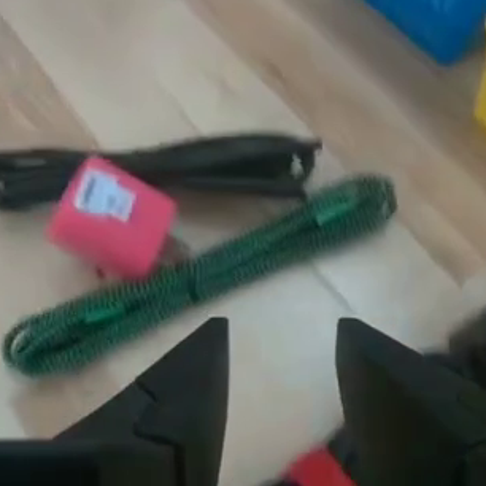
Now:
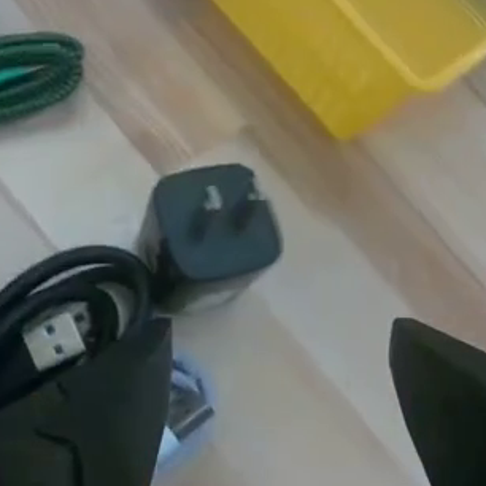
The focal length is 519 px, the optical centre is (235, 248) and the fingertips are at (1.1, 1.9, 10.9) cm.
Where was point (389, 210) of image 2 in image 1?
out of view
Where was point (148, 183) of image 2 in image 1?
[451, 291]
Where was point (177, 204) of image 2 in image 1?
out of view
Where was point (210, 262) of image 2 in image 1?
out of view
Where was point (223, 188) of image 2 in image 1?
out of view
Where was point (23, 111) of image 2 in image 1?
[351, 239]
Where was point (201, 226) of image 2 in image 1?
out of view
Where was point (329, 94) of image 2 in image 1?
out of view
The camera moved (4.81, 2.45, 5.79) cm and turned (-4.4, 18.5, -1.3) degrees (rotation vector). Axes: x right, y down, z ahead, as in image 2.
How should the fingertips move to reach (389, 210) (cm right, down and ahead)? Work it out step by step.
Same point in image 1: out of view, so can't triangulate
Depth ≈ 21.3 cm
Right of the camera = (x − centre x) × depth / focal length = (389 − 235) × 21.3 / 519 = 6.3 cm
Down from the camera = (y − centre y) × depth / focal length = (210 − 248) × 21.3 / 519 = -1.6 cm
From the fingertips = (right, down, depth) − fingertips = (6.3, -1.6, 21.3) − (1.1, 1.9, 10.9) = (5.2, -3.5, 10.4) cm
If I closed now, would that point be between the fingertips? no
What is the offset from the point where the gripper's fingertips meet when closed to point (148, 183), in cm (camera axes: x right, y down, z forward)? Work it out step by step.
Same point in image 1: (451, 291)
Lens distortion: small
Corrected for the turn = (451, 291) rotated by (4.4, -18.5, 1.3) degrees = (271, 252)
Disparity in x = 271 − 148 = 123 px
Pixels from centre = 271 − 235 = 36 px
Depth = (focal length × move right − pixels from centre × move ahead) / disparity = (519 × 4.81 − 36 × 5.79) / 123 = (2496.39 − 208.44) / 123 = 2287.95 / 123 = 18.6 cm
Right of the camera = (x − centre x) × depth / focal length = (148 − 235) × 18.6 / 519 = -3.1 cm
Down from the camera = (y − centre y) × depth / focal length = (183 − 248) × 18.6 / 519 = -2.3 cm
From the fingertips = (right, down, depth) − fingertips = (-3.1, -2.3, 18.6) − (1.1, 1.9, 10.9) = (-4.2, -4.2, 7.7) cm
If I closed now, would that point be between the fingertips? no
